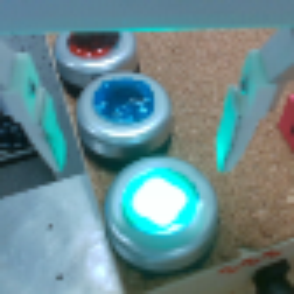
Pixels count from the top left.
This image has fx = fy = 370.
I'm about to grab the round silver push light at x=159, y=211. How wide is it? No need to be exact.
around 6 cm
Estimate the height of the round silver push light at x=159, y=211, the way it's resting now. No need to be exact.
around 4 cm
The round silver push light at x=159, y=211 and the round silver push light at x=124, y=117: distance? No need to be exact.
around 7 cm
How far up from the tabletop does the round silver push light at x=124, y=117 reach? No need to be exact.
around 4 cm
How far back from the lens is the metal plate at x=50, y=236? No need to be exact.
around 71 cm
